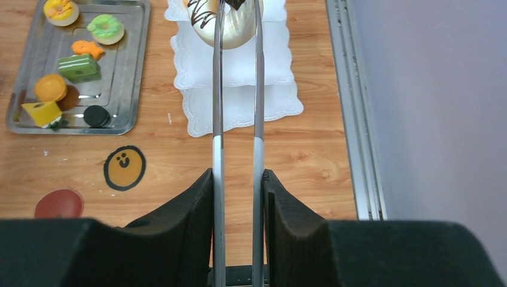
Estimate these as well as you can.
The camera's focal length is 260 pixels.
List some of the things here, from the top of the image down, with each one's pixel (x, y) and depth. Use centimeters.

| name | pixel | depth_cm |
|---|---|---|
| green toy donut | [107, 29] | 56.4 |
| orange fish toy | [79, 47] | 55.8 |
| white scalloped tray | [193, 57] | 43.6 |
| green toy block | [73, 68] | 53.5 |
| orange round toy | [51, 87] | 51.8 |
| metal tray | [118, 89] | 55.7 |
| white scalloped tray | [281, 101] | 56.2 |
| yellow toy cheese | [44, 114] | 49.2 |
| black round toy | [95, 116] | 52.5 |
| smiley face coaster | [125, 167] | 51.3 |
| red round coaster | [61, 202] | 48.9 |

